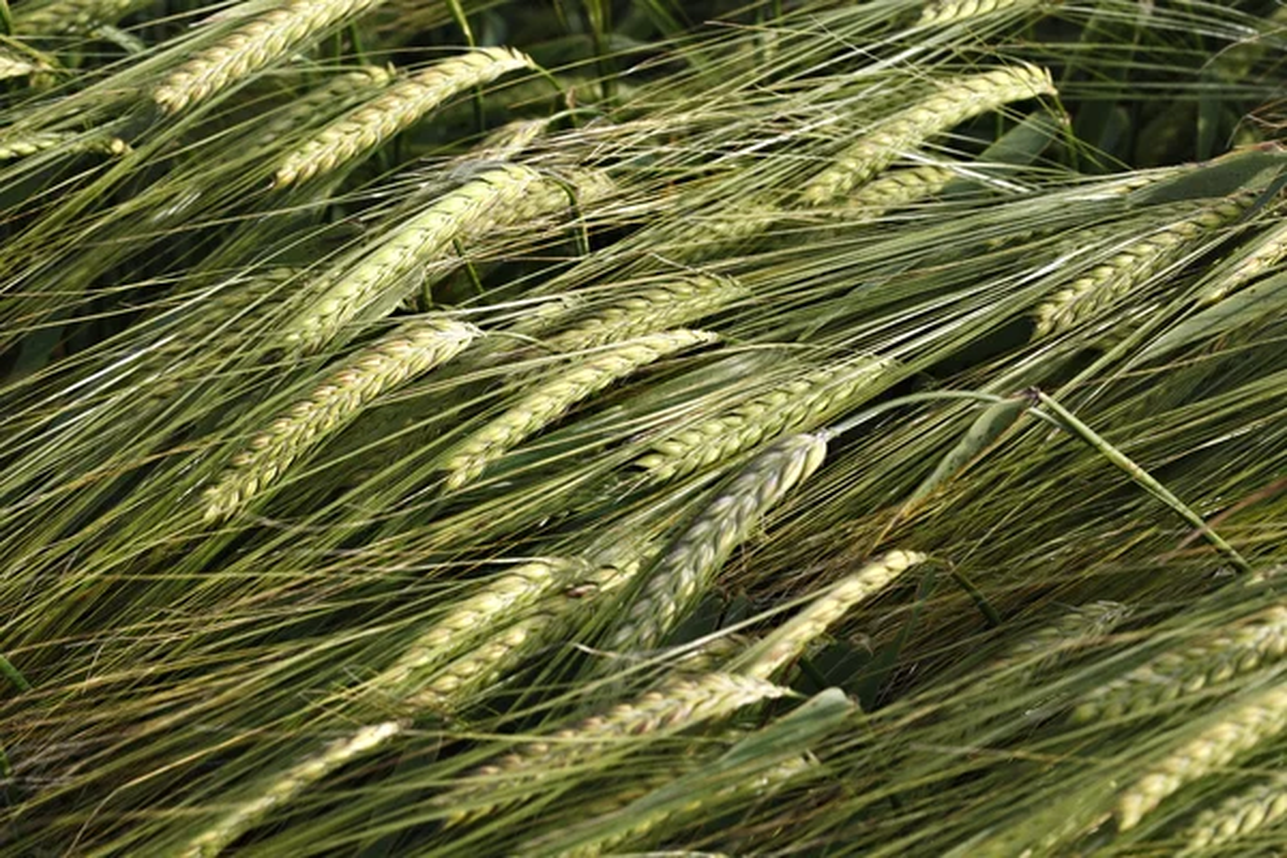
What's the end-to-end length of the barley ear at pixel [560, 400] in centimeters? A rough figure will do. 7cm
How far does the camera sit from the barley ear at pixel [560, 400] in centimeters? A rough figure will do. 61cm
